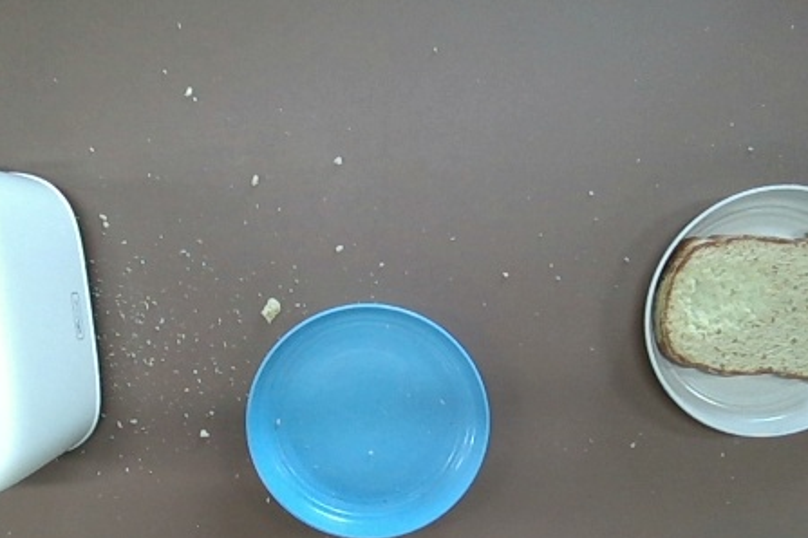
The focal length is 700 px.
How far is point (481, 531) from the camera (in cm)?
60.8
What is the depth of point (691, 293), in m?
0.542
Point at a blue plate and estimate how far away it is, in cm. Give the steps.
Position in the image: (366, 401)
Opposite edges: (283, 337), (451, 504)
Size in pixels = √((451 - 283)² + (504 - 337)²) = 237 px
Physical size ≈ 19.6 cm
Distance = focal length × physical size / size in pixels = 700 × 19.6 / 237 = 57.9 cm
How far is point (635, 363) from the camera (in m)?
0.578
